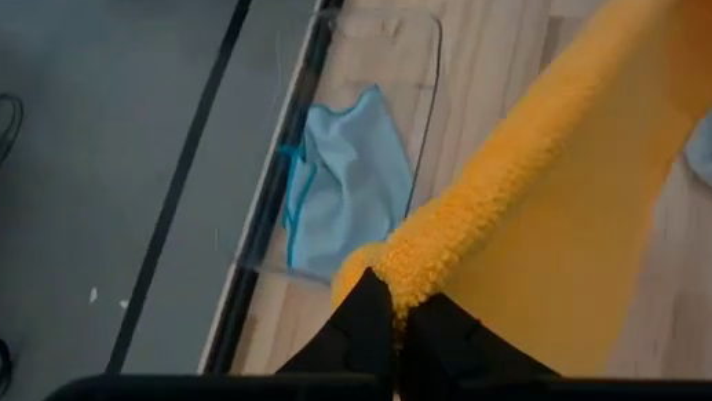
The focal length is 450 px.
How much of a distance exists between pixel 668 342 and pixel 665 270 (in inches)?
2.24

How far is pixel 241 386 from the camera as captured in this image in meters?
0.034

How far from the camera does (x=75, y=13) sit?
247.2 cm

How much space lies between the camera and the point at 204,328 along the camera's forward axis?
151.7 centimetres

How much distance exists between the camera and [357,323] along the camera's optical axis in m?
0.075

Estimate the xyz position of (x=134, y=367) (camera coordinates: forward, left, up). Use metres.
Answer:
(1.576, 0.801, -0.602)

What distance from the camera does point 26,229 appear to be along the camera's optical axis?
80.38 inches

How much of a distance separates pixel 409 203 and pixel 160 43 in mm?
2078

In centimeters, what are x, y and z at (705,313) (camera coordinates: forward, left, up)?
(34.1, -27.2, -8.8)

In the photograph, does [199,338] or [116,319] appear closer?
[199,338]

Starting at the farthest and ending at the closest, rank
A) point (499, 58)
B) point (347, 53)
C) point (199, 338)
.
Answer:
point (199, 338) > point (347, 53) > point (499, 58)

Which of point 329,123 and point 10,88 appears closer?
point 329,123

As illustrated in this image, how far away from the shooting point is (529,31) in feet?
1.551

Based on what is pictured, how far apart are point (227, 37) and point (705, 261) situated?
1962 mm

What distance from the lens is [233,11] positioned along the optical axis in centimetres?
199.6

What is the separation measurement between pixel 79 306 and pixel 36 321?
0.786 ft

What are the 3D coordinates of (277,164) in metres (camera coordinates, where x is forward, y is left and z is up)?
(0.505, 0.089, 0.040)

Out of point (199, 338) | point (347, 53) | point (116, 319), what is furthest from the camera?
point (116, 319)

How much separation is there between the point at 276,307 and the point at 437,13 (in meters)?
0.382

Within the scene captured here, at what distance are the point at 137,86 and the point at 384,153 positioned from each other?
198.4 centimetres

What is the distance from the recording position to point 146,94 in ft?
6.690

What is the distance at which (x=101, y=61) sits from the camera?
7.378 feet
